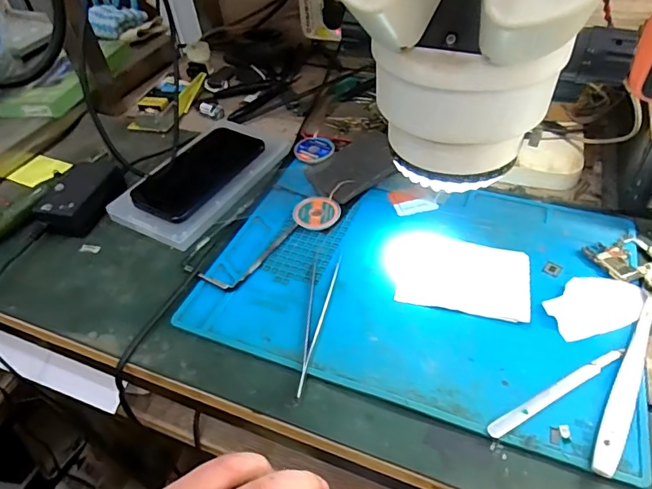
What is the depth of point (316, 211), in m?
0.45
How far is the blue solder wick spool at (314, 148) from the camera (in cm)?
52.9
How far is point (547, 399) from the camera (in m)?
0.32
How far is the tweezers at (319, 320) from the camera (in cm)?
37.4
